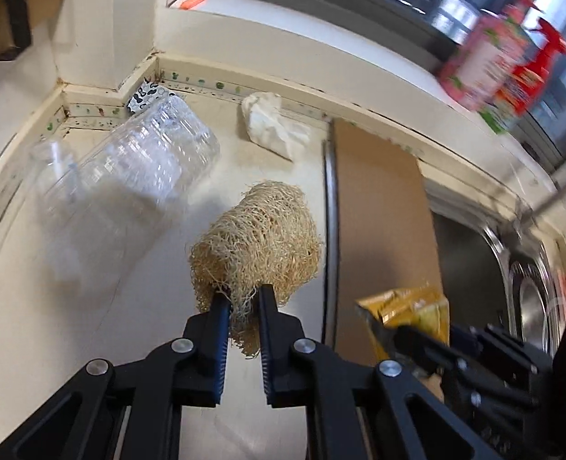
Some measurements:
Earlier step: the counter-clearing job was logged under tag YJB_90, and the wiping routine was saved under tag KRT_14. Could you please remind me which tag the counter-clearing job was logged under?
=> The counter-clearing job was logged under tag YJB_90.
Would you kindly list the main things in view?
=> Clear bottle, white crumpled tissue, tan stringy clump, brown board, yellow crumpled wrapper, sink, black grippers
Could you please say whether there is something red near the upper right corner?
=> Yes, there is.
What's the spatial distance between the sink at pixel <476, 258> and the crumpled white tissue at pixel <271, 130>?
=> That's roughly 0.497 m.
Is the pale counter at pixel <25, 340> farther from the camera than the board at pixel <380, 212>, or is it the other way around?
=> That would be the board.
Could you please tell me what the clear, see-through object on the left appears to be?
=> A clear plastic bottle
